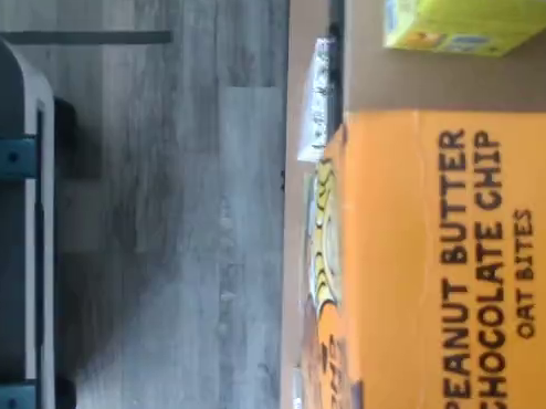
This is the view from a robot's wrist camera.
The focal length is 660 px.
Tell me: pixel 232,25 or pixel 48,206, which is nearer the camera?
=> Pixel 48,206.
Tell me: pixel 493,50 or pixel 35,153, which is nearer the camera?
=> Pixel 493,50.
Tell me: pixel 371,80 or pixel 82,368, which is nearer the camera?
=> Pixel 371,80.
